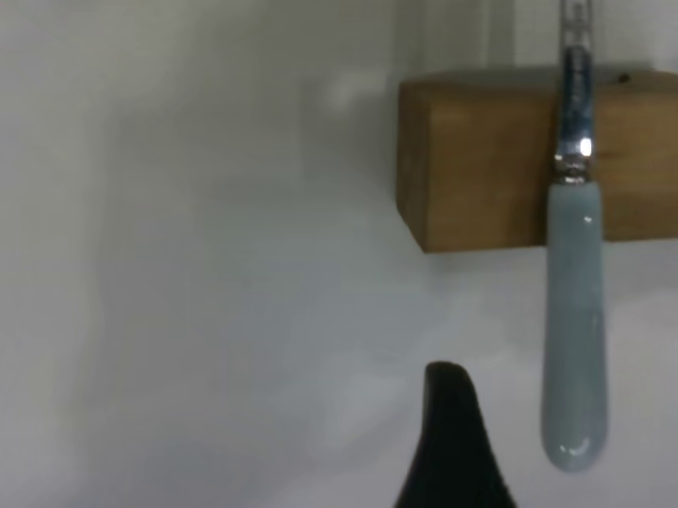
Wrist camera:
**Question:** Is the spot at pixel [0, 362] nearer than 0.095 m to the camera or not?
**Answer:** no

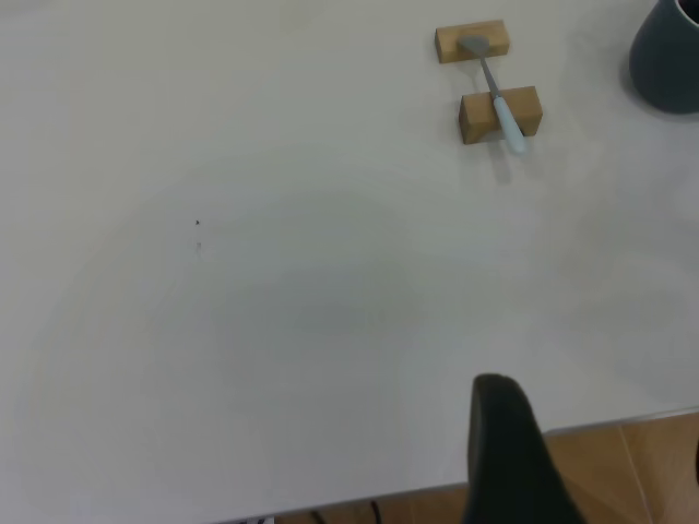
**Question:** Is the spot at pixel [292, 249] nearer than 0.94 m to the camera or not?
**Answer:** yes

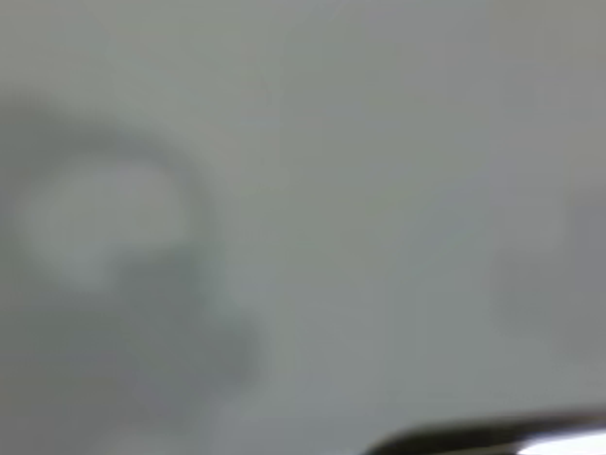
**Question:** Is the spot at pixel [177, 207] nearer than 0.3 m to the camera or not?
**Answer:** no

